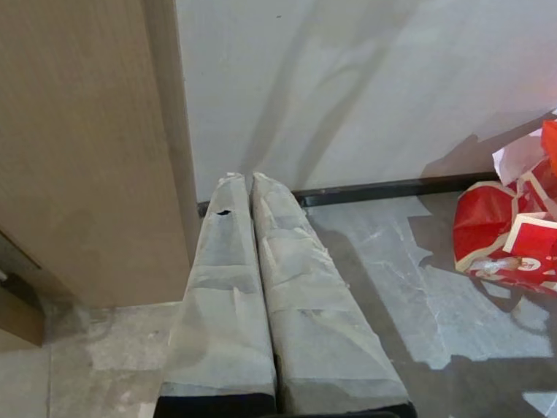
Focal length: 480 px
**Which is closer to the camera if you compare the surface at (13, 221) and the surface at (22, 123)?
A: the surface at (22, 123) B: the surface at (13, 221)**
A

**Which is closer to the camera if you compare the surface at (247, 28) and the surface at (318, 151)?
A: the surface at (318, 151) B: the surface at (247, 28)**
B

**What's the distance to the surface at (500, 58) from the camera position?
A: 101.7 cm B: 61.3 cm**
B

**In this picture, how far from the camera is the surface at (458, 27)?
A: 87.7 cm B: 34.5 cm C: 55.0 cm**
C

